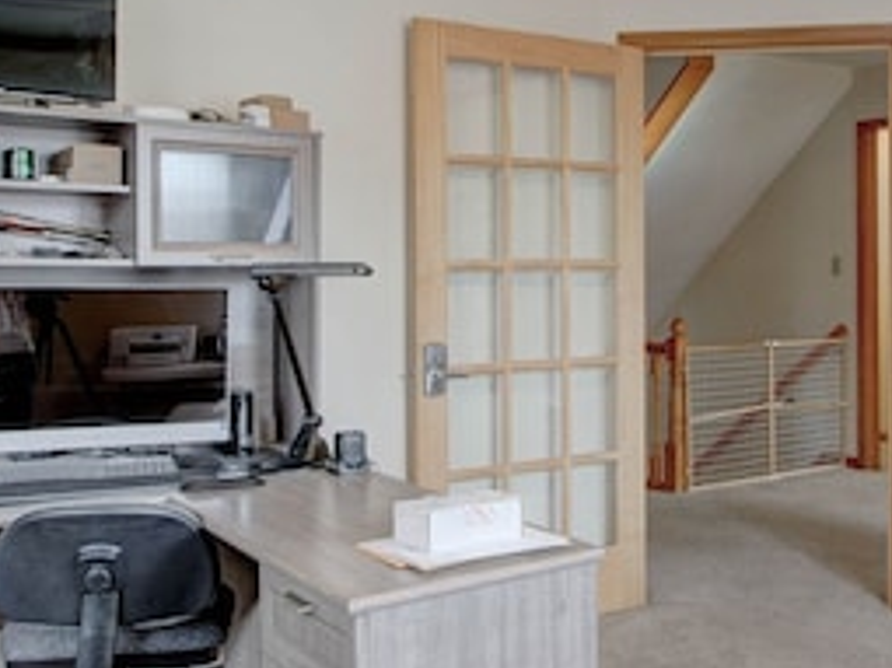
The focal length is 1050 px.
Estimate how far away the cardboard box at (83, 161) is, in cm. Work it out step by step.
Opposite edges: (50, 164), (125, 164)
True size ≈ 19.9 cm
Apparent size = 125 - 50 = 75 px
Distance from the camera = focal length · true size / apparent size = 1050 · 19.9 / 75 = 278.6 cm
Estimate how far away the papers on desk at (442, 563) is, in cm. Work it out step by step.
Opposite edges: (364, 553), (569, 540)
True size ≈ 37.4 cm
Apparent size = √((569 - 364)² + (553 - 540)²) = 205 px
Distance from the camera = focal length · true size / apparent size = 1050 · 37.4 / 205 = 191.6 cm
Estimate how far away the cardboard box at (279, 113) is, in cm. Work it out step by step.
Opposite edges: (237, 104), (310, 118)
True size ≈ 22.1 cm
Apparent size = √((310 - 237)² + (118 - 104)²) = 74 px
Distance from the camera = focal length · true size / apparent size = 1050 · 22.1 / 74 = 313.6 cm
